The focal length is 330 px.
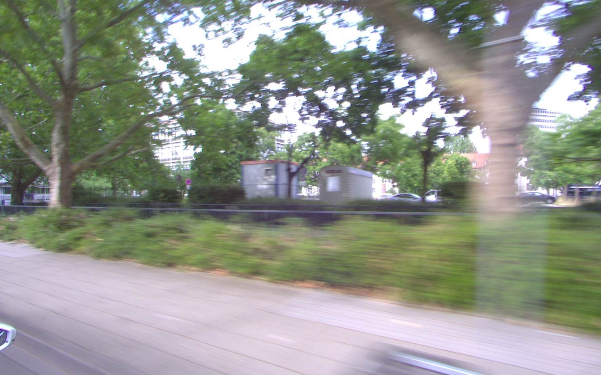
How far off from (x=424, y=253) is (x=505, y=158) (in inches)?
57.5

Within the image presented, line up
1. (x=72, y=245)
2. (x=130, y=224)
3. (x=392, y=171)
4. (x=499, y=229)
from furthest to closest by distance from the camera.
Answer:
(x=392, y=171) > (x=72, y=245) > (x=130, y=224) > (x=499, y=229)

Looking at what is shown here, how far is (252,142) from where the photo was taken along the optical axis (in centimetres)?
2123

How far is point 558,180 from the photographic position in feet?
128

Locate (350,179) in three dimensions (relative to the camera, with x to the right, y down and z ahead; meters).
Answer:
(2.86, -0.44, 18.73)

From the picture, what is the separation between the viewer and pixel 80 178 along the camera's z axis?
37.4 feet

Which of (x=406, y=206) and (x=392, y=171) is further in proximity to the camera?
(x=392, y=171)

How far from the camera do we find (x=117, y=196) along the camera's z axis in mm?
23076

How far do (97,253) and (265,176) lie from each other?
14.6 m

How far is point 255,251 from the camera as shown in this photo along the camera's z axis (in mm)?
5523

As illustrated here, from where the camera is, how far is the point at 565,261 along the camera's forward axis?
3.27 meters

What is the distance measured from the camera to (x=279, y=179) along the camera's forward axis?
21403 mm

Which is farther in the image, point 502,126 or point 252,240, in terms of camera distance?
point 252,240

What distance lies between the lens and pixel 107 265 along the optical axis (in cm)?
677

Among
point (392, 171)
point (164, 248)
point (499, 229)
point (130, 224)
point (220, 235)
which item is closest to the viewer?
point (499, 229)

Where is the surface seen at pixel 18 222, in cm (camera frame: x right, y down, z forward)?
(-920, 112, 1103)

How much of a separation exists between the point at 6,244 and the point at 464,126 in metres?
18.5

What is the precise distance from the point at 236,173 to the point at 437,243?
32925mm

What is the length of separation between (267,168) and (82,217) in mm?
12482

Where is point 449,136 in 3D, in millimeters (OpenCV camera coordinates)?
(6821, -2228, 15094)

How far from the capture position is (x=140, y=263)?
22.1 ft

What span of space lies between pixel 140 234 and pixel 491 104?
6762 mm
